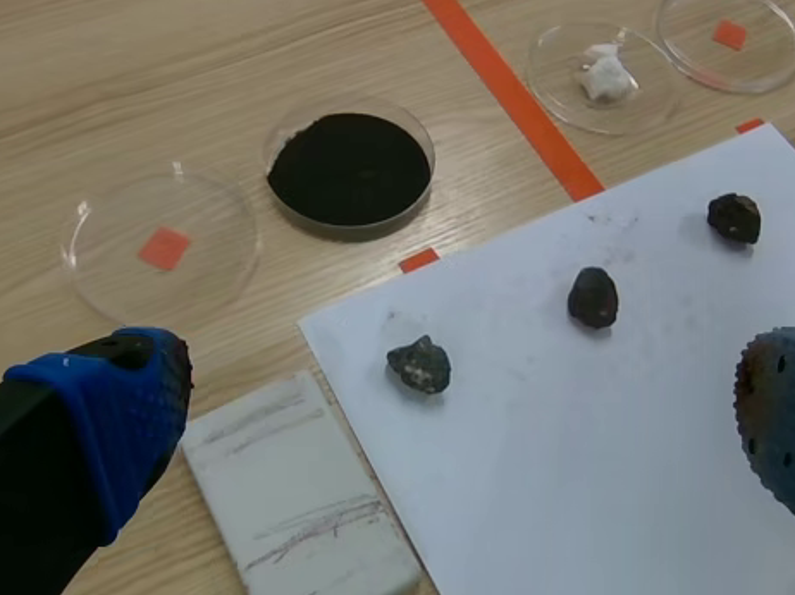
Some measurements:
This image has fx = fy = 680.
How wide is the small dark rock at column 422, row 363 from the gripper's point of view?
Answer:
about 1.0 in
From where this photo was taken, how far away is the white paper sheet at column 597, row 533?
Answer:
about 11.2 in
